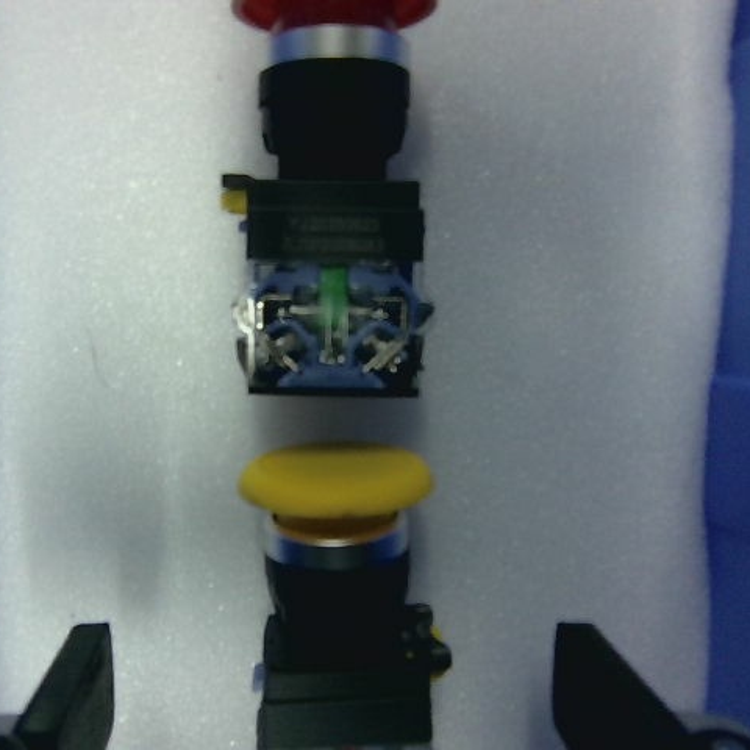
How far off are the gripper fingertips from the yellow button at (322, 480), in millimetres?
Roughly 41 millimetres.
